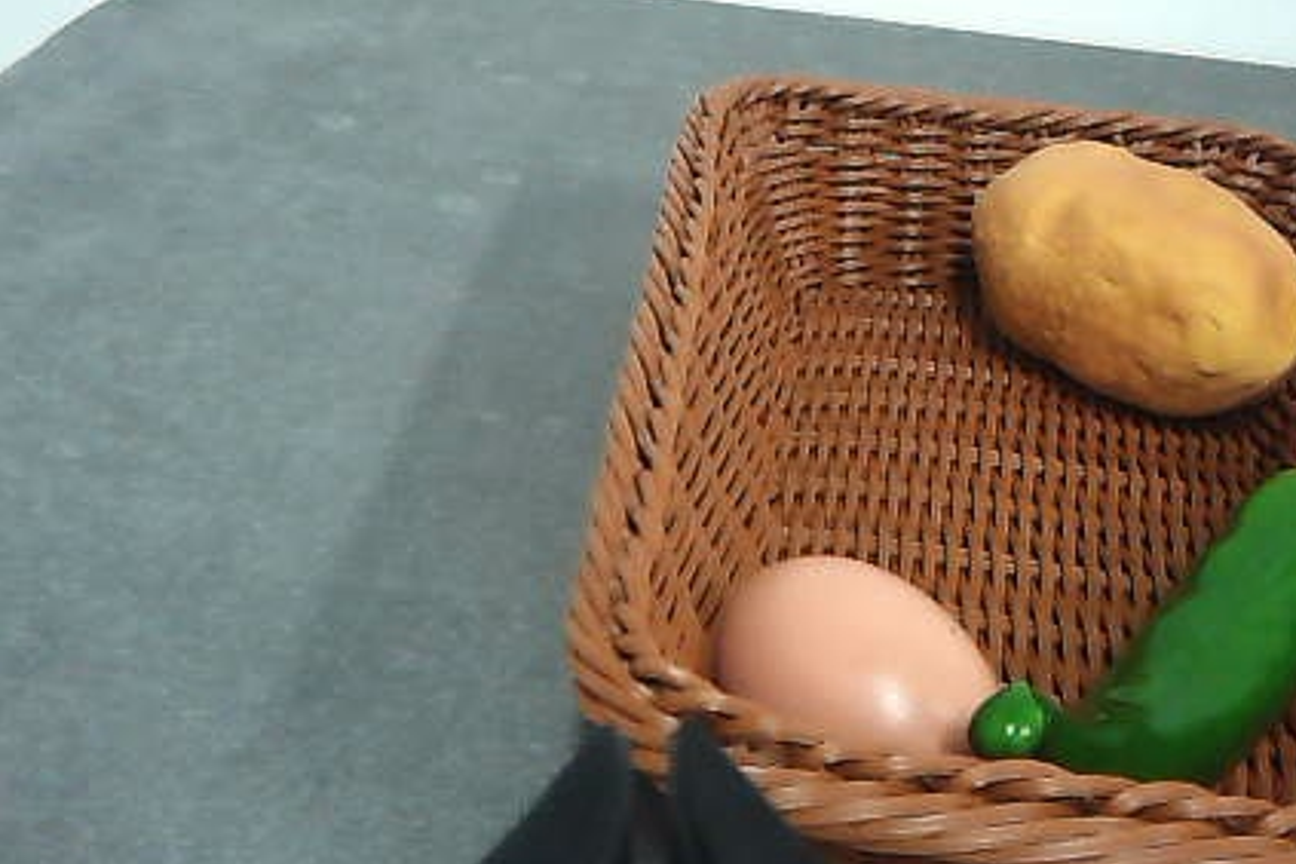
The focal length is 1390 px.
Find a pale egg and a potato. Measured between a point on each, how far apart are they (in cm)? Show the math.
Pale egg: at (850, 654), depth ≈ 24.1 cm
Potato: at (1147, 274), depth ≈ 35.0 cm
Offset across the image ≈ 11.9 cm
Depth offset = 35.0 − 24.1 = 10.9 cm
Total distance = √(offset across the image² + depth offset²) = √(11.9² + 10.9²) = 16.1 cm
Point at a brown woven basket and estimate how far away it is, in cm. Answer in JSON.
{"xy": [660, 399], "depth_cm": 27.1}
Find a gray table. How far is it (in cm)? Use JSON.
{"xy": [111, 464], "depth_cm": 34.2}
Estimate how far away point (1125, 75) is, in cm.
67.1
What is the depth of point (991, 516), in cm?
34.3
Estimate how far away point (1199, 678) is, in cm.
25.7
